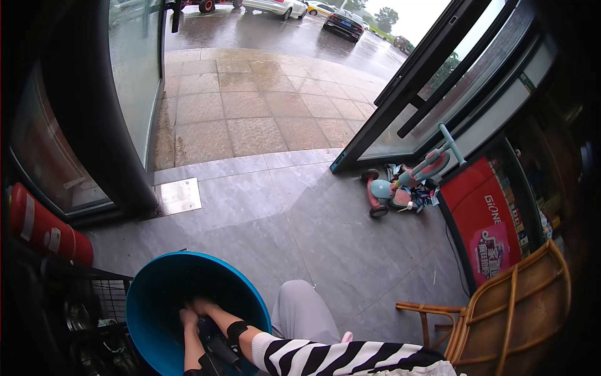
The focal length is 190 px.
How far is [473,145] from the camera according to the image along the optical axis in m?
1.179

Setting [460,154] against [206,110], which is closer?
[460,154]

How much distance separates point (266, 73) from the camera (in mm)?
1442

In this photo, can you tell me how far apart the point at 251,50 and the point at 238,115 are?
1.219 m

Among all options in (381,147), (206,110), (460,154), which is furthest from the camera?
(381,147)

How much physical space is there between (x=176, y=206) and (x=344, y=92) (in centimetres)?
176.8

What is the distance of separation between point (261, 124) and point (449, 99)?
6.158ft

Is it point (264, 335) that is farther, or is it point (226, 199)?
point (226, 199)

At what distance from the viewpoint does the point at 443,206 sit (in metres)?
1.300

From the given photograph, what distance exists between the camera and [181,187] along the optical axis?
711 mm

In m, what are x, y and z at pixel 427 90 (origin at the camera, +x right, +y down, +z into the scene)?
(0.576, -0.457, 0.641)

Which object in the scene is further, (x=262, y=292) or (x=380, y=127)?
(x=380, y=127)

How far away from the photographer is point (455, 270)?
1.087m

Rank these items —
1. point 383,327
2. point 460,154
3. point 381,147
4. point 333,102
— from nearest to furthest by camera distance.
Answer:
point 460,154
point 383,327
point 381,147
point 333,102

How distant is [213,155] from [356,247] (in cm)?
83.1

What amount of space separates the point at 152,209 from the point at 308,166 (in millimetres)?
792

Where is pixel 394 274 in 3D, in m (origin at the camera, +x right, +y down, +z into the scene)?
(0.516, 0.456, 0.887)

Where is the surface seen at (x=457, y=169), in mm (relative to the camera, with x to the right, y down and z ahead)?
(1530, -209, 1396)

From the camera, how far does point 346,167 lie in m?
1.038

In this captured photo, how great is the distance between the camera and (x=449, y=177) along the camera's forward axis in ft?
4.728

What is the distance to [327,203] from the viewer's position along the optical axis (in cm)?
95.2

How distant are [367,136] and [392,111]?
0.587ft

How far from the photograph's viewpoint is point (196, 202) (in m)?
0.707
